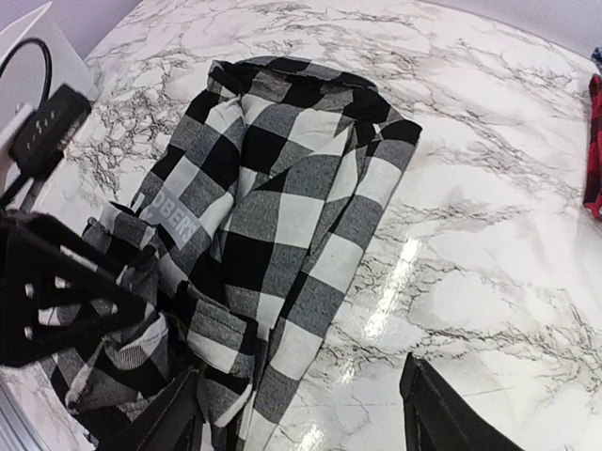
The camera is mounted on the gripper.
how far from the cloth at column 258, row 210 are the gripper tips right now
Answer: 17.2 cm.
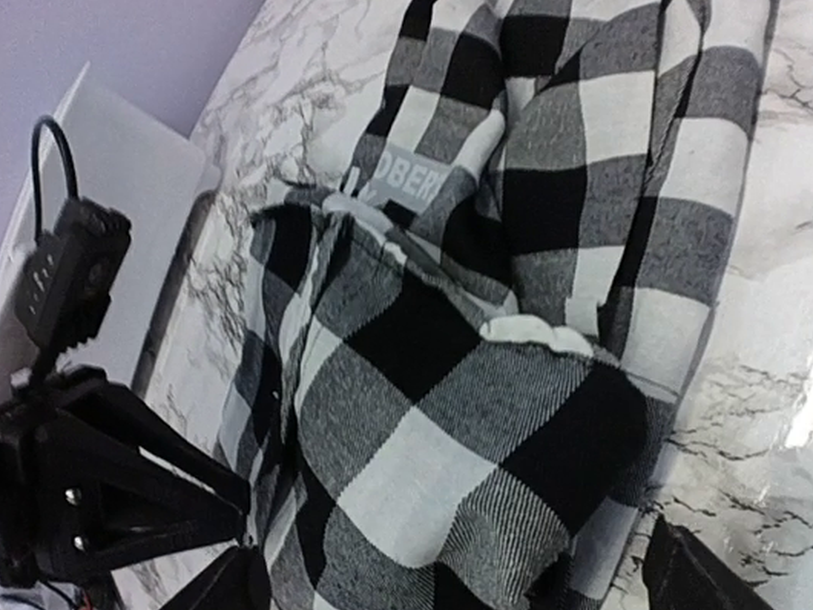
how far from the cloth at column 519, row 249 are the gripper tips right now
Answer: 14.6 cm.
